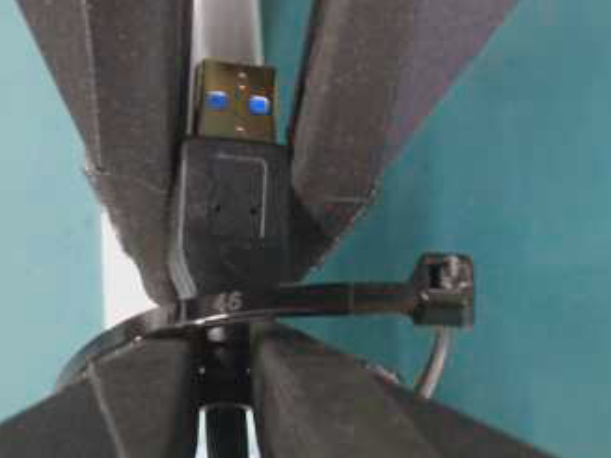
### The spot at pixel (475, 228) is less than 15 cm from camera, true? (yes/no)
No.

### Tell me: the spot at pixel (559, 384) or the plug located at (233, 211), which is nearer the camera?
The plug located at (233, 211).

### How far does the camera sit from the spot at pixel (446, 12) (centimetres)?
Approximately 12.9 cm.

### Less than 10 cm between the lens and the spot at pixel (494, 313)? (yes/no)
No.

